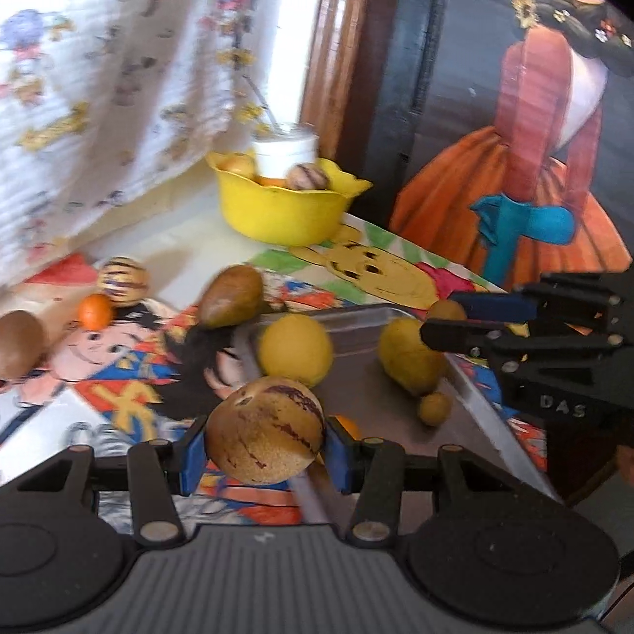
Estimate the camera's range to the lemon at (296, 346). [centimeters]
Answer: 26.3
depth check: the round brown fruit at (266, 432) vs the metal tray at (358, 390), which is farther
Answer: metal tray
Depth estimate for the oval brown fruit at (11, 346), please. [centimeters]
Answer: 22.5
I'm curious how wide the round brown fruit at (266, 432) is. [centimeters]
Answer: 4.7
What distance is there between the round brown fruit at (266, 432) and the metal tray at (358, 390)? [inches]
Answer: 7.2
